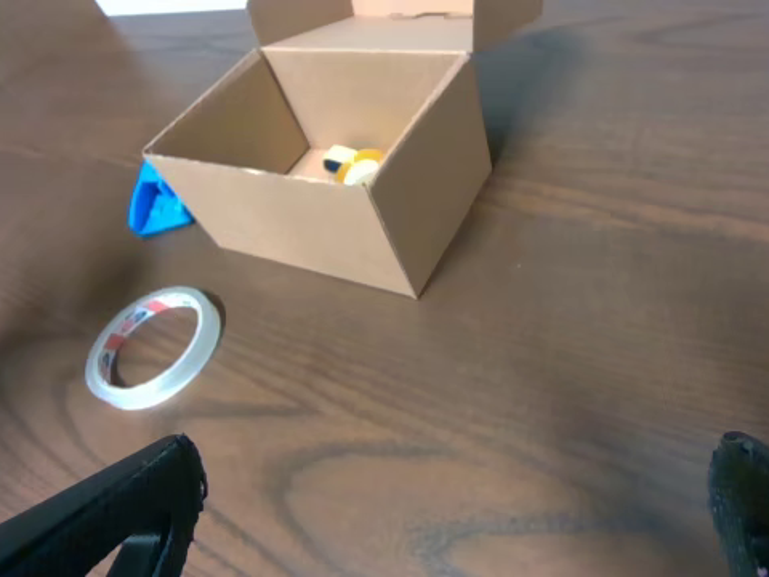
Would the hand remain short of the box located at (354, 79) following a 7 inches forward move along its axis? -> yes
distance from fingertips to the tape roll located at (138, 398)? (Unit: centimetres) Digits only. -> 32.3
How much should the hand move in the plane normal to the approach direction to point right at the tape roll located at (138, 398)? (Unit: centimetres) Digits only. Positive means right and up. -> -20.8, -13.7
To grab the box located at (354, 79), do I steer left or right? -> left
